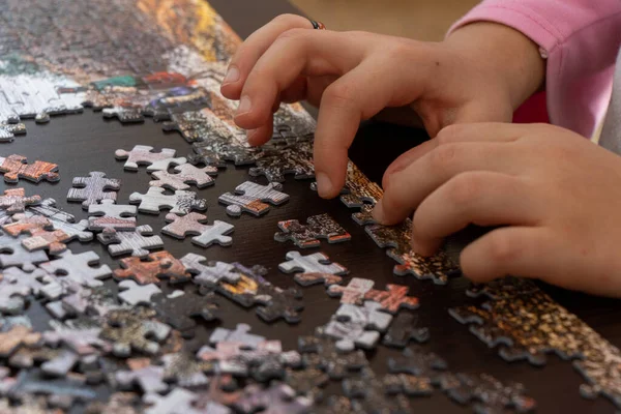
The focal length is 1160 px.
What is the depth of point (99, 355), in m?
0.325
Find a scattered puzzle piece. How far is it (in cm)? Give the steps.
Pixel: (168, 201)
Edges: (129, 200), (206, 203)
Apparent span = √((206 - 129)² + (203 - 200)²) = 77 px
Actual span ≈ 2.6 cm
Distance = focal length · actual span / apparent span = 1160 · 2.6 / 77 = 39.2 cm
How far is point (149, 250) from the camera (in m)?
0.370
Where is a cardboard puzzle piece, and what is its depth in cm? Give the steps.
Pixel: (263, 295)
Edges: (220, 282), (299, 314)
Apparent span = √((299 - 220)² + (314 - 282)²) = 85 px
Actual span ≈ 2.6 cm
Distance = focal length · actual span / apparent span = 1160 · 2.6 / 85 = 35.5 cm
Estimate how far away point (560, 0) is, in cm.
47.0
